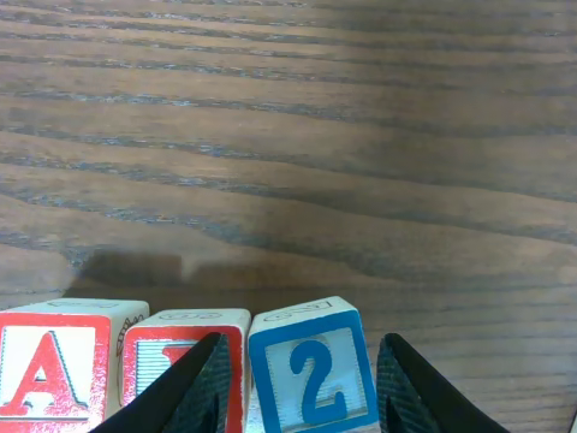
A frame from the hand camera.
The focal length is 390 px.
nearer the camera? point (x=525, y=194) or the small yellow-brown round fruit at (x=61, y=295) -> no small yellow-brown round fruit visible
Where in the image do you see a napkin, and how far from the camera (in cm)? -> not in frame
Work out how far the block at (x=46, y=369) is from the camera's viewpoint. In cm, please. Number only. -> 9.5
